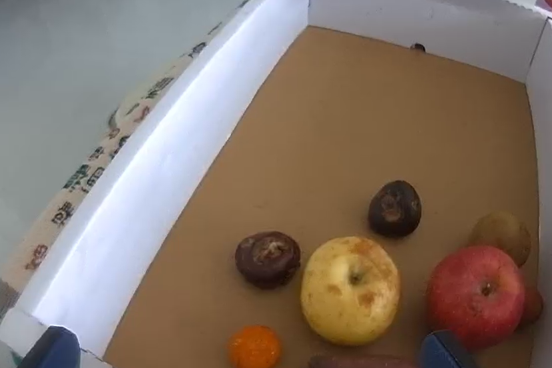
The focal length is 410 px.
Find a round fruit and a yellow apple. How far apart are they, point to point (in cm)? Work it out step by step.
Round fruit: pixel (254, 349), depth ~ 24.1 cm
Yellow apple: pixel (350, 285), depth ~ 23.2 cm
Gap in the image plane ~ 6.9 cm
Depth gap = 24.1 - 23.2 = 0.9 cm
Total distance = sqrt(gap in the image plane**2 + depth gap**2) = sqrt(6.9**2 + 0.9**2) = 7.0 cm
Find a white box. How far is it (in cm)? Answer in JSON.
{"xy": [87, 279], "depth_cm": 22.5}
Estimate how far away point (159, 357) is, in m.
0.264
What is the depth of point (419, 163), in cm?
34.1
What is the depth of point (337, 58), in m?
0.436
